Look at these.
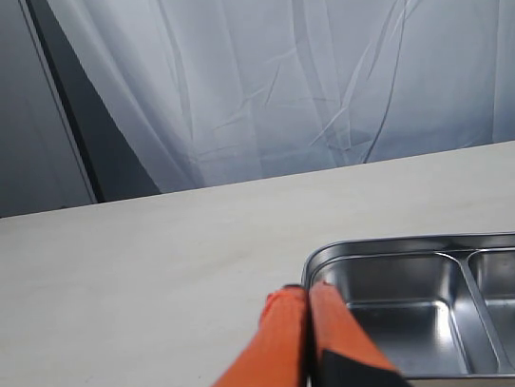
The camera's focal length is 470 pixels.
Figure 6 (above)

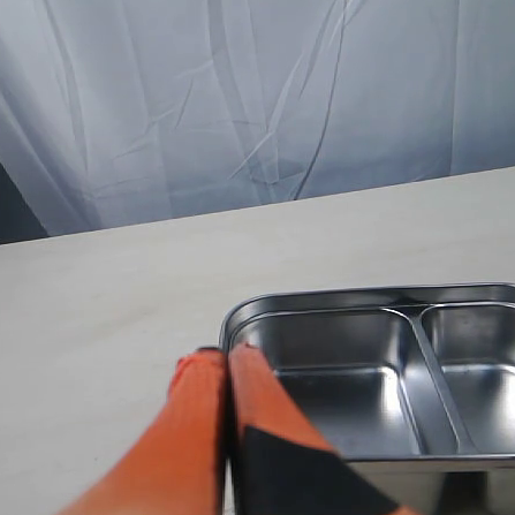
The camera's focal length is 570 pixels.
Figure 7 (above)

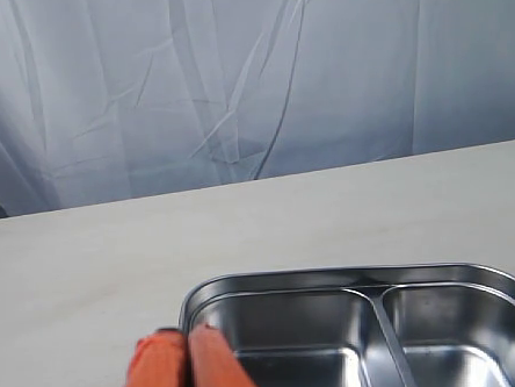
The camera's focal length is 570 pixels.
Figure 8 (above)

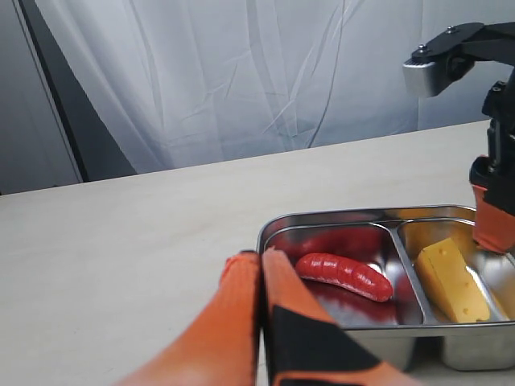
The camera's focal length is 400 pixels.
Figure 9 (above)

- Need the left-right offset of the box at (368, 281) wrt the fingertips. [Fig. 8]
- Relative to the jaws, the side-to-side position of the box at (368, 281) is 13.0 centimetres to the right.
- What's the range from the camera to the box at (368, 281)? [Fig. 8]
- The range from the camera to the box at (368, 281) is 40.2 centimetres.
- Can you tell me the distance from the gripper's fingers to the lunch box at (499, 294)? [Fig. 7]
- The Euclidean distance from the gripper fingertips to the lunch box at (499, 294) is 33.4 centimetres.
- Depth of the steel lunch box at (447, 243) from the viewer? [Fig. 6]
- Relative to the camera, the steel lunch box at (447, 243) sits at a depth of 40.2 centimetres.
